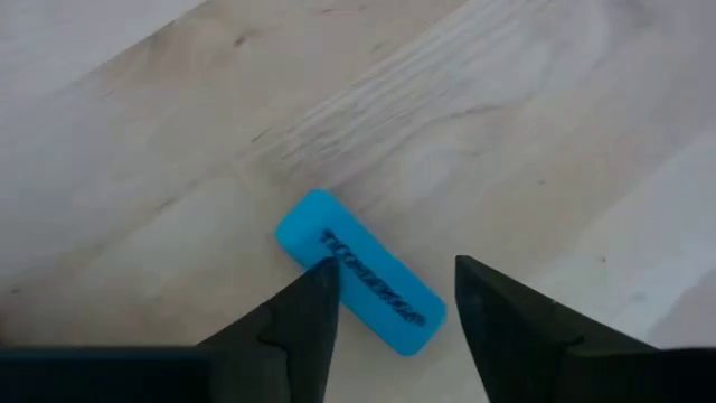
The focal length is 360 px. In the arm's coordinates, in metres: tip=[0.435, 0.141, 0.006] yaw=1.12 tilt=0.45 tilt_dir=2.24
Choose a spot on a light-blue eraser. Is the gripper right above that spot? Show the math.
Light-blue eraser: at (360, 274)
Going straight down, the gripper lands at: (394, 268)
Offset right in the image ≈ -0.012 m
Offset up in the image ≈ -0.001 m
Image right, in the arm's axes = (cos(yaw), sin(yaw)) = (cos(1.12), sin(1.12)) = (0.436, 0.900)
Image up, in the arm's axes = (-sin(yaw), cos(yaw)) = (-0.900, 0.436)
Move = offset right × image right + offset up × image up = -0.012 × (0.436, 0.900) + (-0.001) × (-0.900, 0.436) = (-0.004, -0.011) m
Goal = tip + move = (0.435, 0.141) + (-0.004, -0.011) = (0.431, 0.130) m
Distance to move = √((-0.004)² + (-0.011)²) = 0.012 m
Lined up (within 0.02 m)? 0.012 < 0.02, so yes
